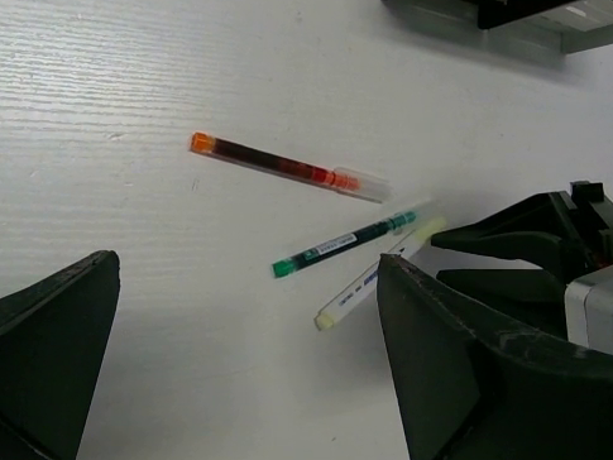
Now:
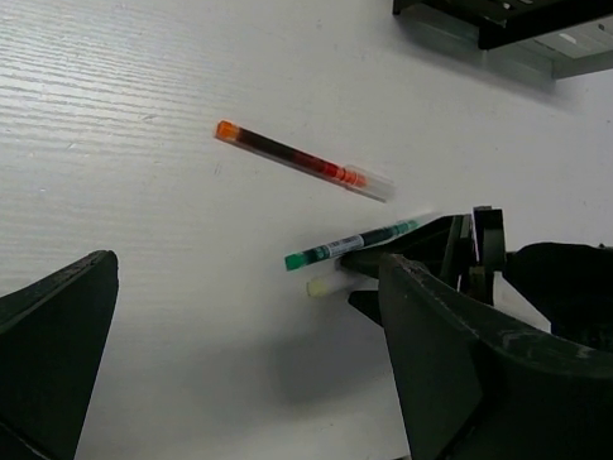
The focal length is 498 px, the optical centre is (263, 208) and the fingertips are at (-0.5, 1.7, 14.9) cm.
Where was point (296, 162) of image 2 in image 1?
[280, 169]
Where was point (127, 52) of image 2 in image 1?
[86, 67]
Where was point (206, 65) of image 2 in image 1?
[176, 73]
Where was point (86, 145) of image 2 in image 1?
[48, 172]
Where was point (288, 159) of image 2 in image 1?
[272, 167]
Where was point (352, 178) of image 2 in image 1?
[343, 182]
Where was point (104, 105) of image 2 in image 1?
[65, 127]
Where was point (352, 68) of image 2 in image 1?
[338, 63]
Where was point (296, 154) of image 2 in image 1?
[280, 161]
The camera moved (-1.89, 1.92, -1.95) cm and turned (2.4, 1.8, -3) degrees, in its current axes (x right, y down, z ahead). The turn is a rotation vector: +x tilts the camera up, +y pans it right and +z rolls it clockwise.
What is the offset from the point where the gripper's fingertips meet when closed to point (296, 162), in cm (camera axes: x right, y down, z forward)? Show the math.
In image 1: (280, 169)
Lens distortion: small
With the camera's turn undone = (280, 169) rotated by (-2.4, -1.8, 3) degrees = (266, 190)
Shift in x = 266 - 296 = -30 px
Pixels from centre = 266 - 263 = 3 px
Depth = (focal length * move right - pixels from centre * move ahead) / shift = (498 * (-1.89) - 3 * (-1.95)) / (-30) = (-941.22 - (-5.85)) / (-30) = -935.37 / (-30) = 31.2 cm
Right of the camera = (x - centre x) * depth / focal length = (296 - 263) * 31.2 / 498 = 2.1 cm
Down from the camera = (y - centre y) * depth / focal length = (162 - 208) * 31.2 / 498 = -2.9 cm
From the fingertips = (right, down, depth) - fingertips = (2.1, -2.9, 31.2) - (-0.5, 1.7, 14.9) = (2.6, -4.6, 16.3) cm
Would the fingertips close on that exact spot? no
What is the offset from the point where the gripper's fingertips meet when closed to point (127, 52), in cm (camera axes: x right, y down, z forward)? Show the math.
In image 1: (86, 67)
Lens distortion: small
With the camera's turn undone = (86, 67) rotated by (-2.4, -1.8, 3) degrees = (77, 78)
Shift in x = 77 - 127 = -50 px
Pixels from centre = 77 - 263 = -186 px
Depth = (focal length * move right - pixels from centre * move ahead) / shift = (498 * (-1.89) - (-186) * (-1.95)) / (-50) = (-941.22 - 362.7) / (-50) = -1303.92 / (-50) = 26.1 cm
Right of the camera = (x - centre x) * depth / focal length = (127 - 263) * 26.1 / 498 = -7.1 cm
Down from the camera = (y - centre y) * depth / focal length = (52 - 208) * 26.1 / 498 = -8.2 cm
From the fingertips = (right, down, depth) - fingertips = (-7.1, -8.2, 26.1) - (-0.5, 1.7, 14.9) = (-6.6, -9.9, 11.2) cm
Would the fingertips close on that exact spot? no
